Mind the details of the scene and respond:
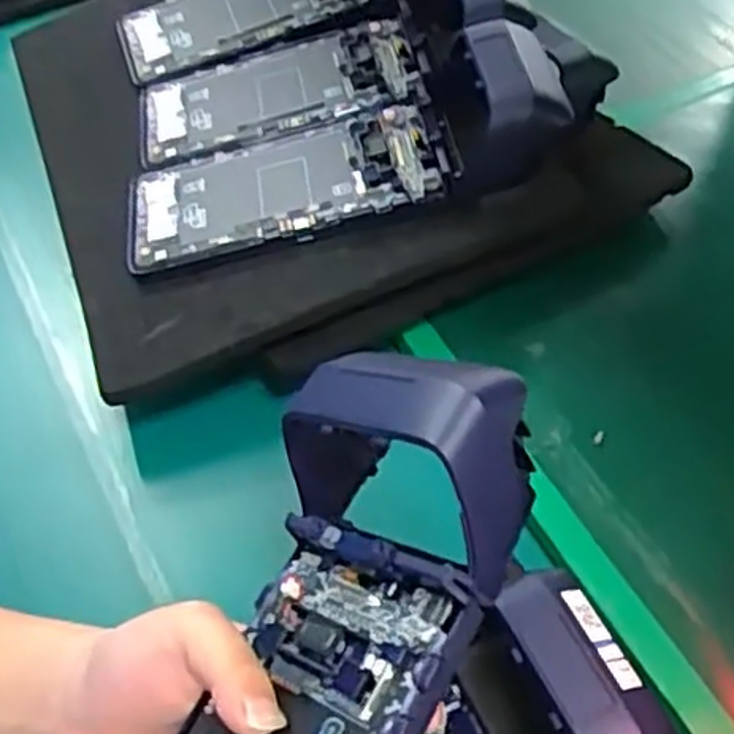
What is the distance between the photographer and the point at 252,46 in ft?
1.837

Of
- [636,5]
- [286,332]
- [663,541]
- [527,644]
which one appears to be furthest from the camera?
[636,5]

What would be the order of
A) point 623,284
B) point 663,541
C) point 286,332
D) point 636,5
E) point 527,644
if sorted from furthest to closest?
point 636,5 → point 623,284 → point 286,332 → point 663,541 → point 527,644

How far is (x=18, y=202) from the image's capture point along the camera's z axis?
1.825 ft

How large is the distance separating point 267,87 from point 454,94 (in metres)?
0.109

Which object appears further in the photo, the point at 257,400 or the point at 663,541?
the point at 257,400

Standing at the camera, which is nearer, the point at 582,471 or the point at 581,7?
the point at 582,471

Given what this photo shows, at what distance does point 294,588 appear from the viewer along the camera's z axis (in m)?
0.305

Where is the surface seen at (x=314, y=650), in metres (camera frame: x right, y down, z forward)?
(-0.015, 0.083, 0.281)

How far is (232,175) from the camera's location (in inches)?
19.57

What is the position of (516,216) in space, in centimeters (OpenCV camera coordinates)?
(7.2, -7.3, 45.6)

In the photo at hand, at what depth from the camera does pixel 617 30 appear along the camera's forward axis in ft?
2.441

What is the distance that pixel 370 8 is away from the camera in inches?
22.23

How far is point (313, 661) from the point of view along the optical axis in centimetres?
28.0

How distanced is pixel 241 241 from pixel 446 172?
0.104 metres

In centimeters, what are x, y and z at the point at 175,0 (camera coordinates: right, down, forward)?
(-12.1, -23.2, 59.8)

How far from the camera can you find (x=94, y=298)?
1.528 feet

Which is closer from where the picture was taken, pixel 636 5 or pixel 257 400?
pixel 257 400

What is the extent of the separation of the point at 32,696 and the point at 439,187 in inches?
10.95

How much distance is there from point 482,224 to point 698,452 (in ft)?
0.478

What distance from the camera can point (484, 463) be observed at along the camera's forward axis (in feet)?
0.883

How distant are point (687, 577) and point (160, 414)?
0.837 ft

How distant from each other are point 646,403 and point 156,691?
264 millimetres
